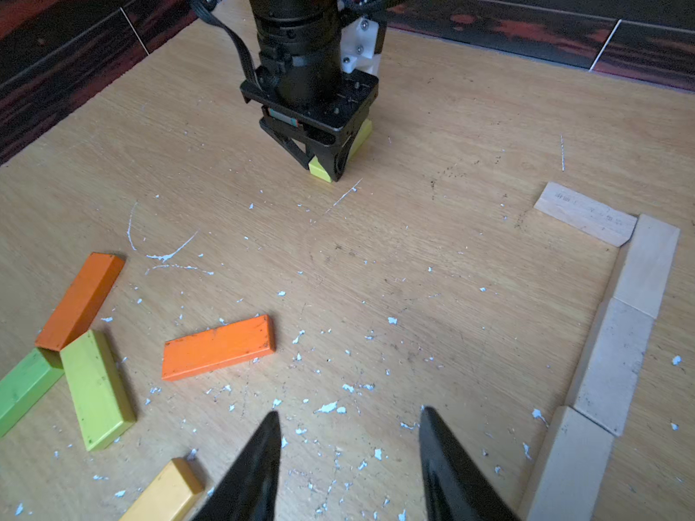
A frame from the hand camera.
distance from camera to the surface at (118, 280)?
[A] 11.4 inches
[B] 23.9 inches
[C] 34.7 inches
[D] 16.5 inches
A
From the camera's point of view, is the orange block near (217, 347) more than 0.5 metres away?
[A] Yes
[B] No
B
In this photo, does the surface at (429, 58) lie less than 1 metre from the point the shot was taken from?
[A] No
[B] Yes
B
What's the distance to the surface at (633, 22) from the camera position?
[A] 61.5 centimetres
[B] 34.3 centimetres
B
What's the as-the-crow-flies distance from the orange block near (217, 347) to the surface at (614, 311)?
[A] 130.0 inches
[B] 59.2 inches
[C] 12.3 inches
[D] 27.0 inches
C
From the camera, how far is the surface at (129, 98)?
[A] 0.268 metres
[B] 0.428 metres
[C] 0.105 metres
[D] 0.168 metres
B
